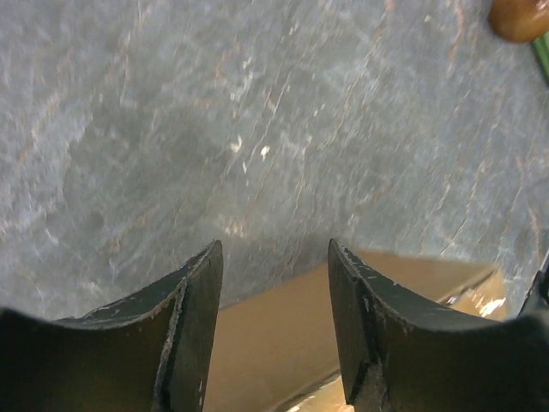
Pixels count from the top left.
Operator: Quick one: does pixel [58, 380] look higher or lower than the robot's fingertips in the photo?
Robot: Lower.
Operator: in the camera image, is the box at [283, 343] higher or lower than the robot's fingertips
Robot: Lower.
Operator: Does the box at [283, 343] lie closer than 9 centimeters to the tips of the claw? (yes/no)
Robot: Yes.
